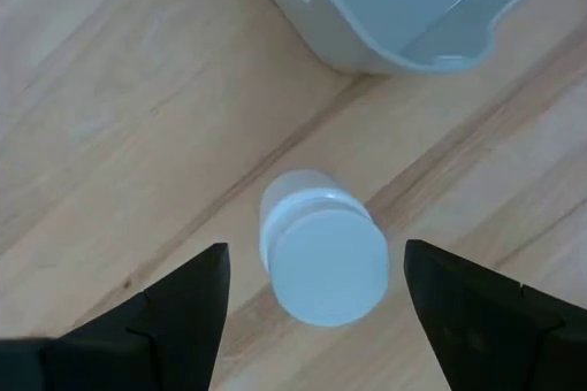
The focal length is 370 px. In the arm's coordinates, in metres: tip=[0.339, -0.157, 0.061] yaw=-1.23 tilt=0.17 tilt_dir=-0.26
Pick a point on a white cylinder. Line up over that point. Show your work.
White cylinder: at (321, 239)
Where the gripper would land: (314, 252)
Offset right in the image ≈ 0.002 m
Offset up in the image ≈ 0.005 m
Image right, in the arm's axes = (cos(yaw), sin(yaw)) = (cos(-1.23), sin(-1.23)) = (0.334, -0.942)
Image up, in the arm's axes = (-sin(yaw), cos(yaw)) = (0.942, 0.334)
Move = offset right * image right + offset up * image up = 0.002 * (0.334, -0.942) + 0.005 * (0.942, 0.334) = (0.005, 0.000) m
New position = tip + move = (0.339, -0.157) + (0.005, 0.000) = (0.344, -0.157) m
Distance to move = sqrt(0.005^2 + 0.000^2) = 0.005 m
Lined up before the move (within 0.02 m)? 0.005 < 0.02, so yes
